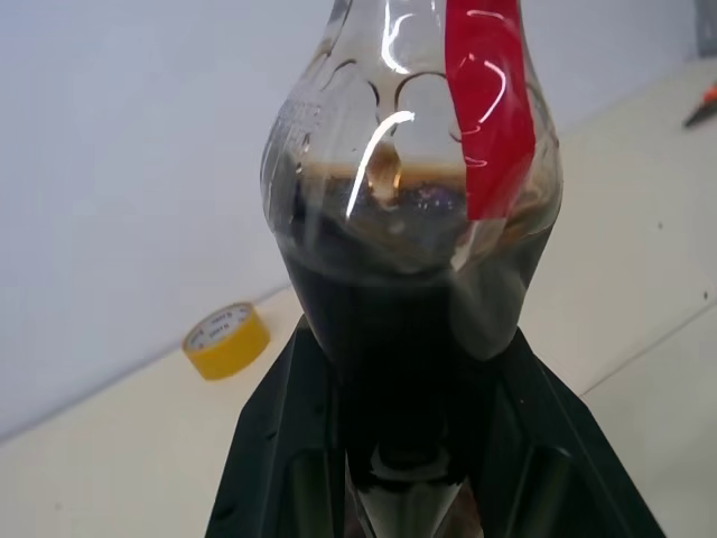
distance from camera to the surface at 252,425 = 2.5 in
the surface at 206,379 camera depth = 19.1 in
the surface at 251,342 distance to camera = 19.0 in
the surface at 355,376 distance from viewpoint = 2.5 in
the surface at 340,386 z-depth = 2.6 in
